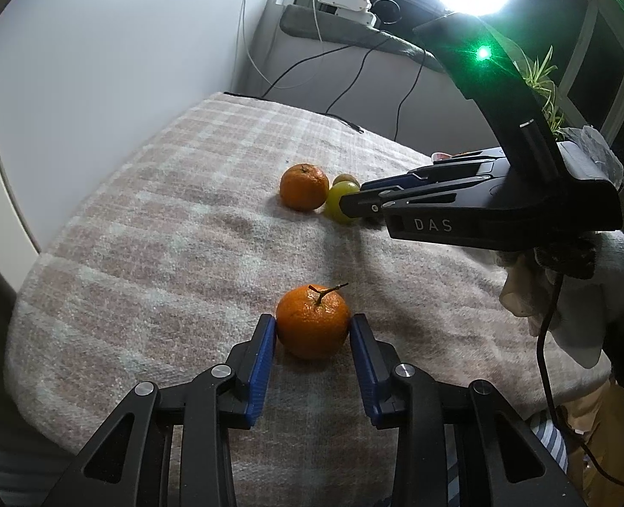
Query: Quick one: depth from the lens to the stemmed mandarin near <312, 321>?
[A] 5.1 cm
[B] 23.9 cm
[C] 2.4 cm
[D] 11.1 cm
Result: D
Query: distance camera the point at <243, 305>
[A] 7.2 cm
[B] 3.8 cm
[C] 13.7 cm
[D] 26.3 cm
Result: C
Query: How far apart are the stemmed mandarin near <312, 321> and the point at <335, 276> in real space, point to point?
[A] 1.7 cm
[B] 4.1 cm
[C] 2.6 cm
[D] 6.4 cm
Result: D
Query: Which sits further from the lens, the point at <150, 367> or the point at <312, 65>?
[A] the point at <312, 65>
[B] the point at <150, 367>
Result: A
